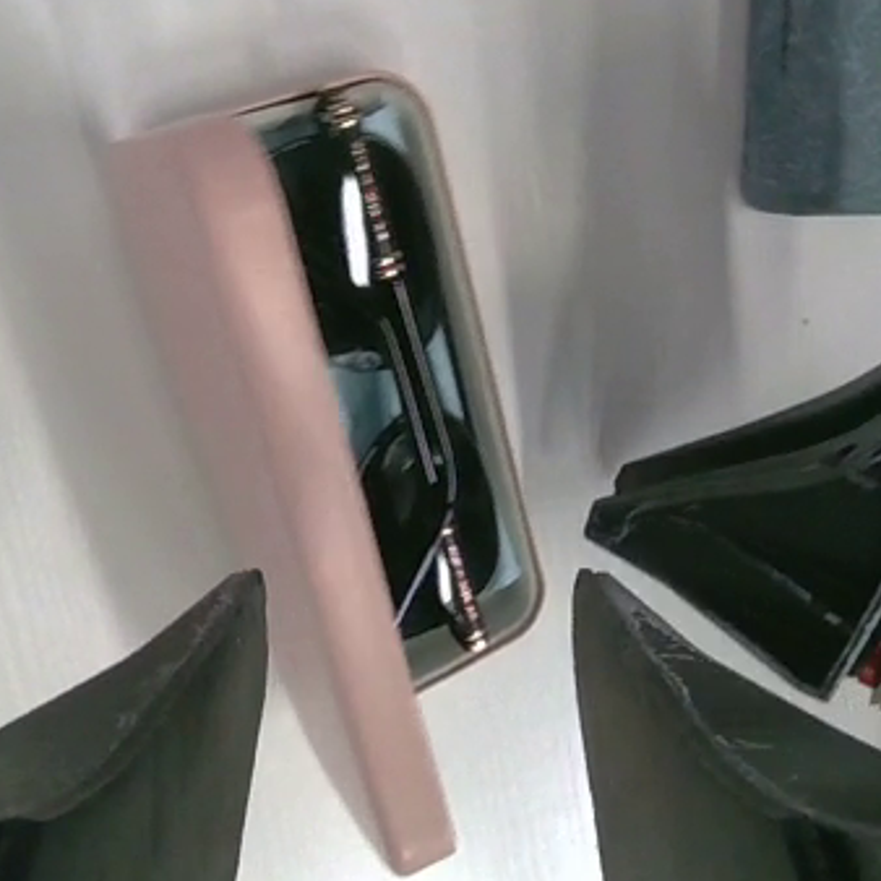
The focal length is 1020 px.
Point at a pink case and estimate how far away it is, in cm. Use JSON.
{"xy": [204, 215], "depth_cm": 16.6}
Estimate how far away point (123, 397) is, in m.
0.25
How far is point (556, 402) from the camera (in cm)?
30.6
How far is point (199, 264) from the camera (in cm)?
17.5
